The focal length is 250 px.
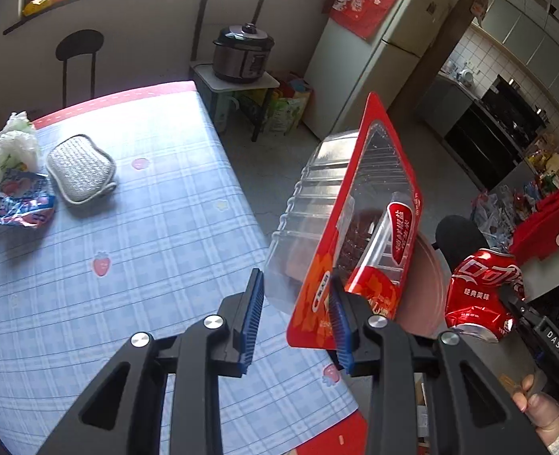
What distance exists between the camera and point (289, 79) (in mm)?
1472

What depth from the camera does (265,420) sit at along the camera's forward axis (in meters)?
0.196

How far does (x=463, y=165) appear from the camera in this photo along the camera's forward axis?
2.342m

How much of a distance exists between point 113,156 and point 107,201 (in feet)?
0.284

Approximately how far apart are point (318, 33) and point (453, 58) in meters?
2.453

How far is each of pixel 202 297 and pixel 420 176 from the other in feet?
7.079

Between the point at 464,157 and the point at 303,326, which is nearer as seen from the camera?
the point at 303,326

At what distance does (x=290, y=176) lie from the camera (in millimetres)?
1403

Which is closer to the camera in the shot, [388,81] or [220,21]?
[220,21]

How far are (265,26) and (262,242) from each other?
1.460m

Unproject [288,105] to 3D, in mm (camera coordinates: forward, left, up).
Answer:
(1372, -45, 742)

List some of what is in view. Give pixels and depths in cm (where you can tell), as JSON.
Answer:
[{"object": "bin", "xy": [424, 279], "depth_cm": 42.6}, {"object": "colourful wrapper", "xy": [24, 199]}, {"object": "pressure cooker", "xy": [243, 54], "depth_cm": 88.1}, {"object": "white plastic bag", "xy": [10, 148]}, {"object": "blue checked table", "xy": [135, 239], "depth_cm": 25.8}]

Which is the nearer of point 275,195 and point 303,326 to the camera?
point 303,326

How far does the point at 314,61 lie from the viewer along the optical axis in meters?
1.356

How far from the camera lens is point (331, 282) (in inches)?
3.94

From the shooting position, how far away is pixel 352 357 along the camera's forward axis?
0.202ft

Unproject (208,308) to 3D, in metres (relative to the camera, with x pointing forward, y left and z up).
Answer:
(0.246, 0.077, -0.086)

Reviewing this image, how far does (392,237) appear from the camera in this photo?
0.500ft
